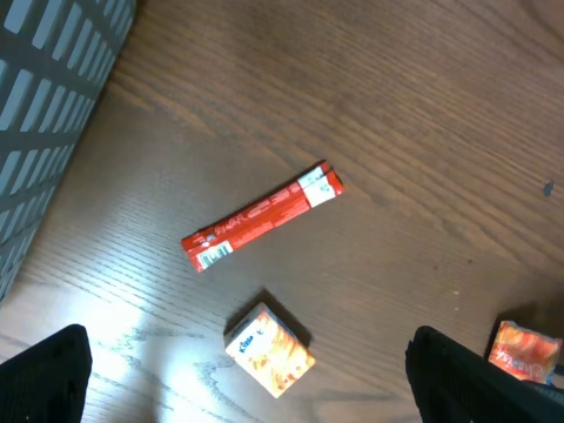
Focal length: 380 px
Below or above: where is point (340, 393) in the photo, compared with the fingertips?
below

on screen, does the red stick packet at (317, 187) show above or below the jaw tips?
above

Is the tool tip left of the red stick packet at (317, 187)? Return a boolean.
true

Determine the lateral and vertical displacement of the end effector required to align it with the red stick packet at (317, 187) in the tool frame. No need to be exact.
0.07 meters to the right / 0.06 meters down

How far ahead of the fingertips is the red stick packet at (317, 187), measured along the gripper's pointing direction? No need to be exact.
0.26 meters

